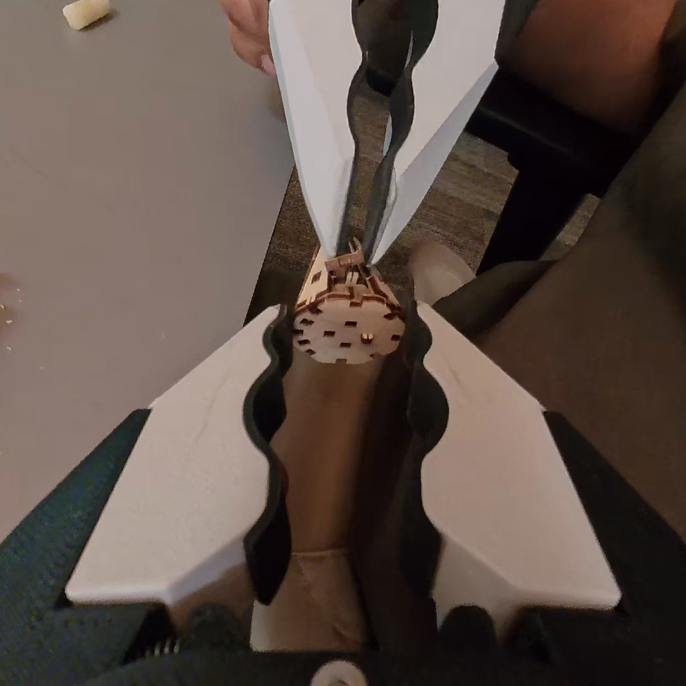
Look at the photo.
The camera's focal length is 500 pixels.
Compared with point (219, 486), is point (448, 134) farther from the camera? (Y/N)
Y
quick q: the small wooden drum located at (345, 322) under 4 inches from the cam? (Y/N)
N
Which has more distance from the camera: point (162, 13) or point (508, 187)?
Point (508, 187) lies farther out.
Determine whether the pale pellet located at (86, 10) or point (153, 256) is closer to the camera.
Point (153, 256) is nearer.
What's the depth of point (328, 235) in this frame?
Looks like 5 inches.
